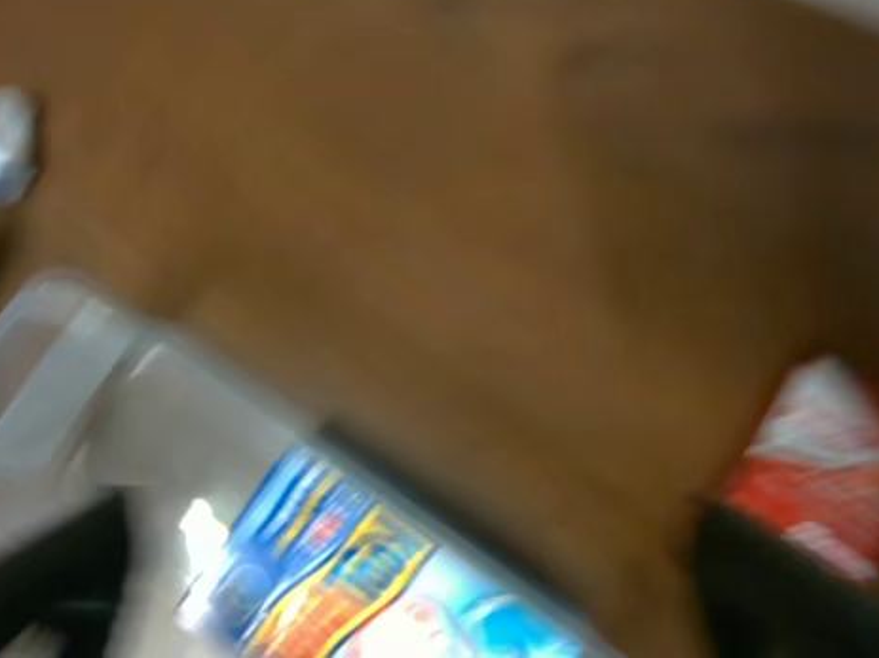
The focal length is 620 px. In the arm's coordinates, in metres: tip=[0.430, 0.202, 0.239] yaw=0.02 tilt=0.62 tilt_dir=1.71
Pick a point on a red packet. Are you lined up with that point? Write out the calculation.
Red packet: at (843, 461)
Where the gripper would land if lowered straight down: (448, 464)
Offset right in the picture: about 0.190 m
Offset up in the picture: about 0.005 m
Picture right, in the arm's axes = (cos(yaw), sin(yaw)) = (cos(0.02), sin(0.02)) = (1.000, 0.020)
Picture up, in the arm's axes = (-sin(yaw), cos(yaw)) = (-0.020, 1.000)
Move = offset right * picture right + offset up * picture up = 0.190 * (1.000, 0.020) + 0.005 * (-0.020, 1.000) = (0.190, 0.009) m
Goal = tip + move = (0.430, 0.202) + (0.190, 0.009) = (0.620, 0.211) m
Distance to move = sqrt(0.190^2 + 0.009^2) = 0.190 m
Lined up (within 0.02 m)? 0.190 >= 0.02, so no
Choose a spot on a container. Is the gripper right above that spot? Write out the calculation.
Container: at (84, 404)
Where the gripper would land if lowered straight down: (448, 464)
Offset right in the picture: about -0.204 m
Offset up in the picture: about 0.030 m
Picture right, in the arm's axes = (cos(yaw), sin(yaw)) = (cos(0.02), sin(0.02)) = (1.000, 0.020)
Picture up, in the arm's axes = (-sin(yaw), cos(yaw)) = (-0.020, 1.000)
Move = offset right * picture right + offset up * picture up = -0.204 * (1.000, 0.020) + 0.030 * (-0.020, 1.000) = (-0.205, 0.026) m
Goal = tip + move = (0.430, 0.202) + (-0.205, 0.026) = (0.225, 0.228) m
Distance to move = sqrt((-0.205)^2 + 0.026^2) = 0.207 m
Lined up (within 0.02 m)? 0.207 >= 0.02, so no
